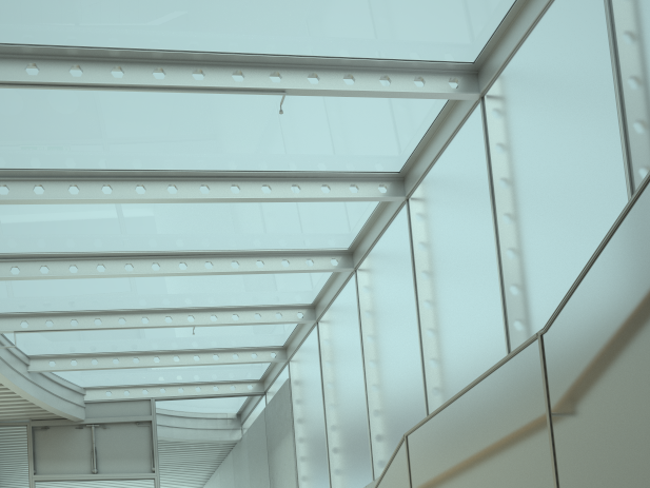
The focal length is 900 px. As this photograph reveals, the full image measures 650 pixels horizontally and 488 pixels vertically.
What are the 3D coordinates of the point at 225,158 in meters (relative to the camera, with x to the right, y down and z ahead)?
(-0.91, -0.72, 8.96)

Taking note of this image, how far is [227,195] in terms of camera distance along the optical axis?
9177 millimetres

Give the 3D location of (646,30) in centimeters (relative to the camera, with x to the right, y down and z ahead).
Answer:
(191, -118, 612)

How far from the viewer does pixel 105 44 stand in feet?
23.9

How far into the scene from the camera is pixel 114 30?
7168mm

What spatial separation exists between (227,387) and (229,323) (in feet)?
11.4

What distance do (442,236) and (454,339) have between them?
3.27 ft

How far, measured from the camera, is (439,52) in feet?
26.3

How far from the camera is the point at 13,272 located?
34.3ft

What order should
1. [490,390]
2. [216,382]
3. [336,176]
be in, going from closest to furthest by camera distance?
[490,390]
[336,176]
[216,382]

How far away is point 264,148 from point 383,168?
1314 millimetres

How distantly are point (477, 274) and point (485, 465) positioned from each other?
4.03 m

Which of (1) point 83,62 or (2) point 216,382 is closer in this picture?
(1) point 83,62

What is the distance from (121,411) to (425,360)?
7476 millimetres

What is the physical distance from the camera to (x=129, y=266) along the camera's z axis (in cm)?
1074

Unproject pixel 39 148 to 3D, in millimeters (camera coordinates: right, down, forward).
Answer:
(-2426, -760, 8332)

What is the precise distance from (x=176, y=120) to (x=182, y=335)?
537cm

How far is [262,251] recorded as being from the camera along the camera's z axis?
35.7ft

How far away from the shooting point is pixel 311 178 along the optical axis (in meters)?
9.49

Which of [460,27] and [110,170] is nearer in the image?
[460,27]

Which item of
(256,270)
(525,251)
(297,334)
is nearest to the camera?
(525,251)

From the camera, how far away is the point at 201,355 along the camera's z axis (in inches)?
544

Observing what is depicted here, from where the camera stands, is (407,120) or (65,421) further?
(65,421)
